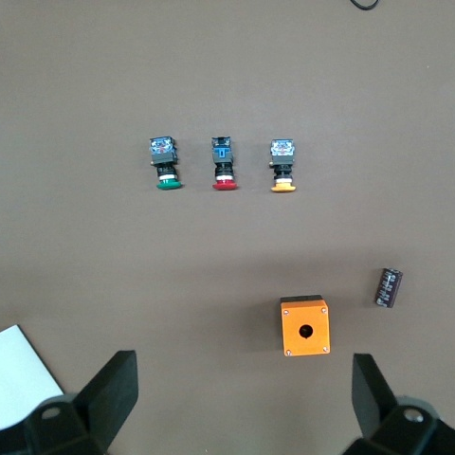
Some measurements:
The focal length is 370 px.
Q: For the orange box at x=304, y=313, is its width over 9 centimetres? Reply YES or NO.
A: NO
